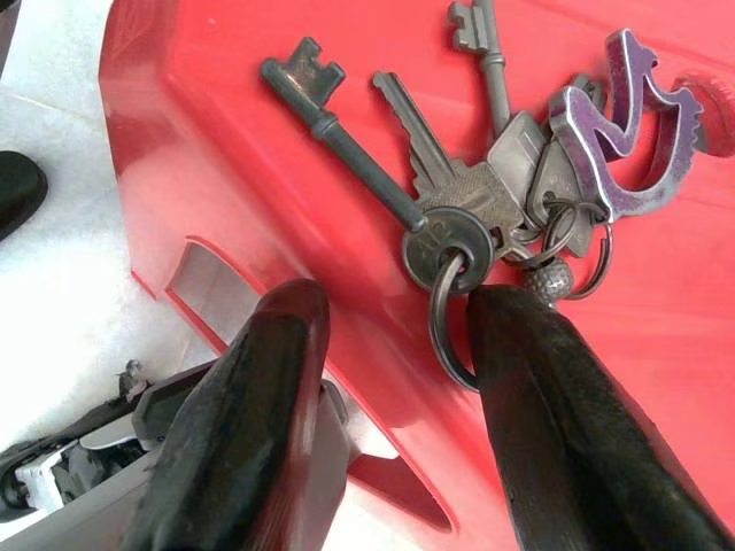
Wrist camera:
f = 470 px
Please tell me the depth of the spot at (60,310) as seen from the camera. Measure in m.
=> ~0.484 m
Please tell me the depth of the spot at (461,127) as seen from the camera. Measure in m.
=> ~0.106 m
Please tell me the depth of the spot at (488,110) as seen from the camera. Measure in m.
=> ~0.110 m
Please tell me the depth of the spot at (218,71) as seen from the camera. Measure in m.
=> ~0.091 m
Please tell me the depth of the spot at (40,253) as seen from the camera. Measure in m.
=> ~0.483 m
